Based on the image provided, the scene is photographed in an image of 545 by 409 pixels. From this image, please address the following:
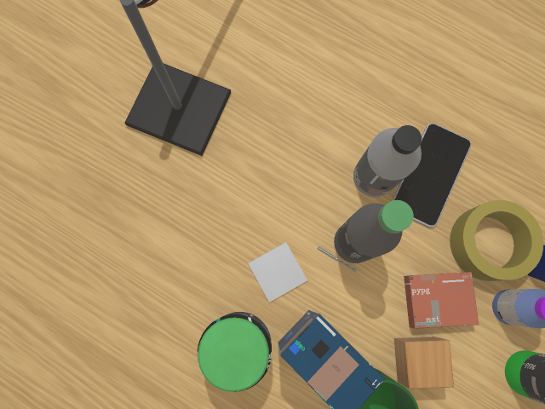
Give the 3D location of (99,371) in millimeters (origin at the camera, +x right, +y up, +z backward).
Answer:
(-235, -225, -646)

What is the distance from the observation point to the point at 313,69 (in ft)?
2.40

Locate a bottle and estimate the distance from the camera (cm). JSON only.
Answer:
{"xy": [372, 231], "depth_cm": 50.3}

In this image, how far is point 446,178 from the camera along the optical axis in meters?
0.69

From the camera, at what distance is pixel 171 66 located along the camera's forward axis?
71.5cm

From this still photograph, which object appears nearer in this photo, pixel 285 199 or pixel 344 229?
pixel 344 229

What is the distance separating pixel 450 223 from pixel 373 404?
27.2 centimetres

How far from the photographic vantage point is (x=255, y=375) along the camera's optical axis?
1.745ft

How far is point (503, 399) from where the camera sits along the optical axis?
2.110 ft

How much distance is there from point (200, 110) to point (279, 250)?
236 millimetres

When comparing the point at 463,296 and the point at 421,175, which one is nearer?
the point at 463,296

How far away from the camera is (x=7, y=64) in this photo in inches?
28.71

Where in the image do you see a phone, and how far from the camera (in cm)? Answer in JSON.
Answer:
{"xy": [433, 174], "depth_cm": 69.3}

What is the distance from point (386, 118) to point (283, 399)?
42.6cm

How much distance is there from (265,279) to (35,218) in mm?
341

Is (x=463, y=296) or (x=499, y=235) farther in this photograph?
(x=499, y=235)

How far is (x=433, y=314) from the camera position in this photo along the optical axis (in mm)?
636

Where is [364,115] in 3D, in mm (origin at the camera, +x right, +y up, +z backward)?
(138, 134, -718)

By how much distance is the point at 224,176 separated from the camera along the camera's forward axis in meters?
0.70
